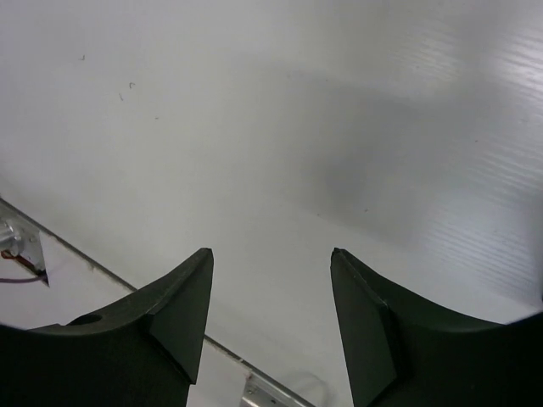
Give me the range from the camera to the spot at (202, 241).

About 369 mm

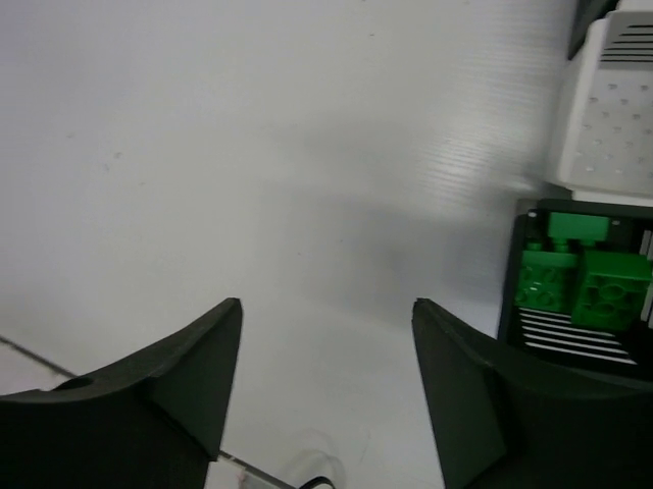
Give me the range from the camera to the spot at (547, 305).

About 268 mm

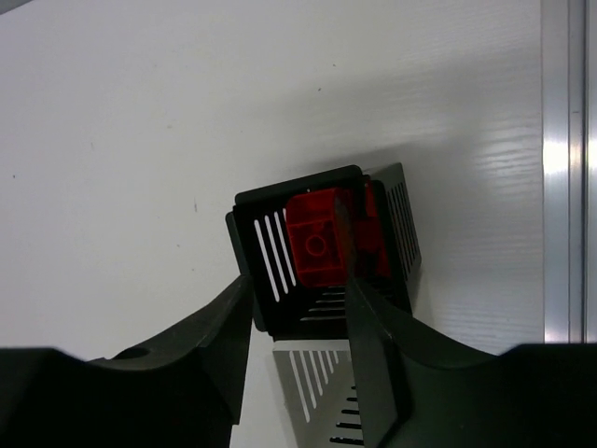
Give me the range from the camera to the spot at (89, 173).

About 375 mm

